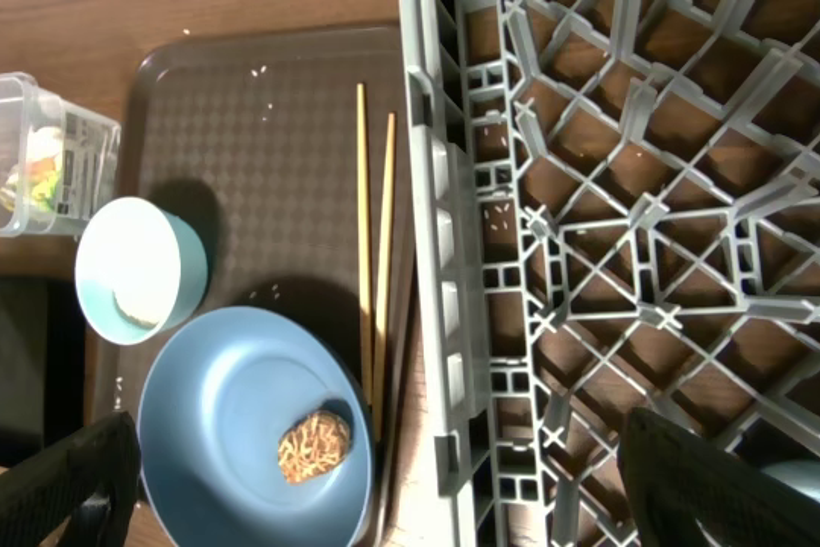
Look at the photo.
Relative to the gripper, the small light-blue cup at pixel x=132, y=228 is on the left.
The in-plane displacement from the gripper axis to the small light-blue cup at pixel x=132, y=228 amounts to 21.6 cm to the left and 7.0 cm down.
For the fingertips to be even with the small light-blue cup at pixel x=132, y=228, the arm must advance 32.4 cm.
